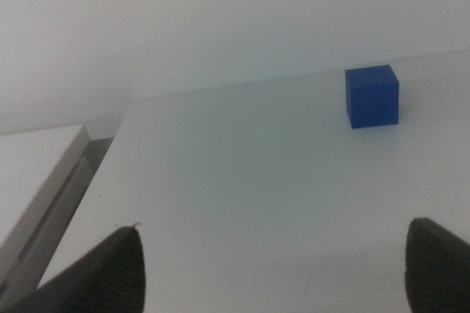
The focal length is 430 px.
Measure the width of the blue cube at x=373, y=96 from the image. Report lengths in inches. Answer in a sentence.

Measured across, the blue cube at x=373, y=96 comes to 2.1 inches.

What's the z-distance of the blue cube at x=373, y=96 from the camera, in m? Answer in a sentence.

Seen from the camera, the blue cube at x=373, y=96 lies at a depth of 0.446 metres.

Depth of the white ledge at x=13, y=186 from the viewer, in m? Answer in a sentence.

The white ledge at x=13, y=186 is at a depth of 0.483 metres.

